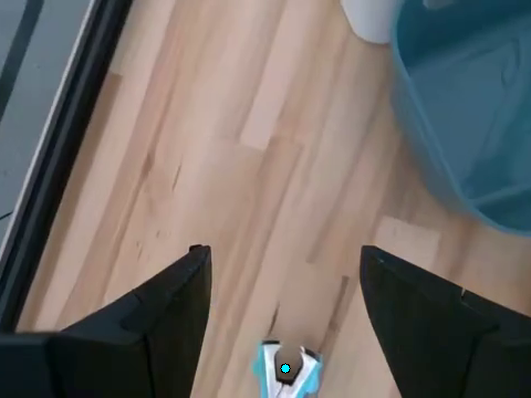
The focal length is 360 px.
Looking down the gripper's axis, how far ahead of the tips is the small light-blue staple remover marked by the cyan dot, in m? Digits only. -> 0.108
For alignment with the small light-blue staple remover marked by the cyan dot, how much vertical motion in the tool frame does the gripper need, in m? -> down 0.149
